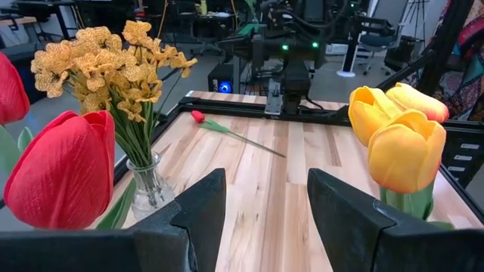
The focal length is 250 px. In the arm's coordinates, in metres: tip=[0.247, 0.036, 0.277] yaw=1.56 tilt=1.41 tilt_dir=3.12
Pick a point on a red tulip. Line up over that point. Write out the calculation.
Red tulip: pixel (57, 193)
Where the gripper would land: below the picture
Offset right in the picture ≈ -0.073 m
Offset up in the picture ≈ -0.025 m (measured parallel to the ground, though from here the point appears above the landing spot)
Picture right, in the arm's axes = (cos(yaw), sin(yaw)) = (cos(1.56), sin(1.56)) = (0.011, 1.000)
Picture up, in the arm's axes = (-sin(yaw), cos(yaw)) = (-1.000, 0.011)
Move = offset right · picture right + offset up · picture up = -0.073 · (0.011, 1.000) + (-0.025) · (-1.000, 0.011) = (0.024, -0.073) m
Target = tip + move = (0.247, 0.036) + (0.024, -0.073) = (0.271, -0.037) m
Distance to move = √(0.024² + (-0.073)²) = 0.077 m
Lined up before the move (within 0.02 m)? 0.077 ≥ 0.02, so no
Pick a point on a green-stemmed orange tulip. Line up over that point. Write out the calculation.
Green-stemmed orange tulip: pixel (405, 146)
Where the gripper would land: below the picture
Offset right in the picture ≈ 0.058 m
Offset up in the picture ≈ 0.003 m
Picture right, in the arm's axes = (cos(yaw), sin(yaw)) = (cos(1.56), sin(1.56)) = (0.011, 1.000)
Picture up, in the arm's axes = (-sin(yaw), cos(yaw)) = (-1.000, 0.011)
Move = offset right · picture right + offset up · picture up = 0.058 · (0.011, 1.000) + 0.003 · (-1.000, 0.011) = (-0.002, 0.058) m
Target = tip + move = (0.247, 0.036) + (-0.002, 0.058) = (0.245, 0.094) m
Distance to move = √((-0.002)² + 0.058²) = 0.058 m
Lined up before the move (within 0.02 m)? 0.058 ≥ 0.02, so no
